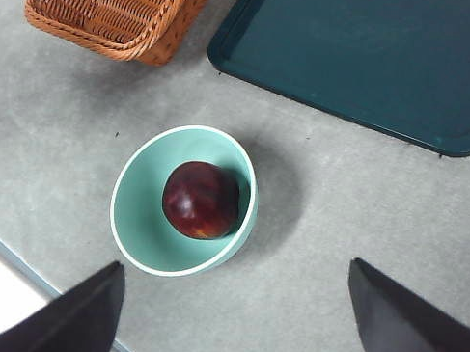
depth check: moving the teal bowl at (148, 240) to the basket at (123, 15), does it go closer to the camera or farther from it?
Answer: farther
quick one: does the basket at (123, 15) move right or left to get to the dark tray at (414, 50)?
Answer: right
Seen in this image, does the gripper lie right or left of the teal bowl at (148, 240)?
Answer: right
To reach the dark tray at (414, 50) in this image, which way should the teal bowl at (148, 240) go vertically?
Answer: up
If the robot picked up the teal bowl at (148, 240), which way would it have to carry it in the image to reach the basket at (123, 15), down or up?
Answer: up
